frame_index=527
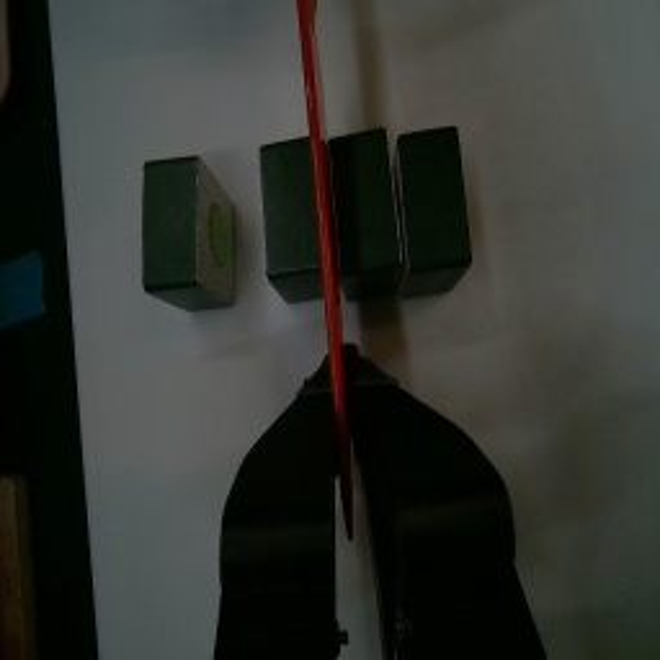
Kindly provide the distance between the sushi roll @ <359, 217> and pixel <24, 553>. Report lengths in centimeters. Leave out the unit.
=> 17.1
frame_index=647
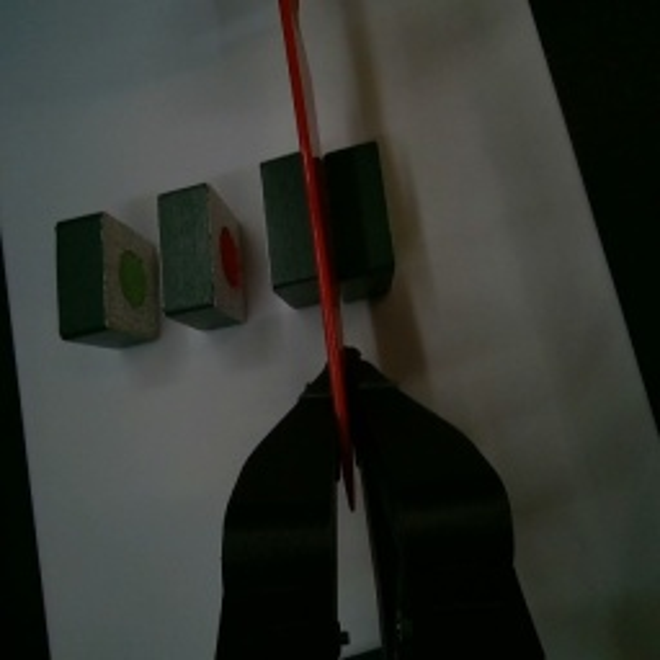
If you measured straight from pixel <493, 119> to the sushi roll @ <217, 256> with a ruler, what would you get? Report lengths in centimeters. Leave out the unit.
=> 11.8
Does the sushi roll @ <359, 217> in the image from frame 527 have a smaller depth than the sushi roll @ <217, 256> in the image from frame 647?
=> Yes.
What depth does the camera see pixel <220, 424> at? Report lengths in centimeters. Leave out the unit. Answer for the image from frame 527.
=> 16.3
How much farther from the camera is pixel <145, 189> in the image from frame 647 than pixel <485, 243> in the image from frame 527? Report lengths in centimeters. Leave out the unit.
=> 3.3
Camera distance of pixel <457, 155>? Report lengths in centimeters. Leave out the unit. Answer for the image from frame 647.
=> 16.6
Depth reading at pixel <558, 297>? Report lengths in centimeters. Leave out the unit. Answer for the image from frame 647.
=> 15.7
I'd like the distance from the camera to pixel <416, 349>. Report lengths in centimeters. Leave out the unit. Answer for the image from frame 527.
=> 15.5
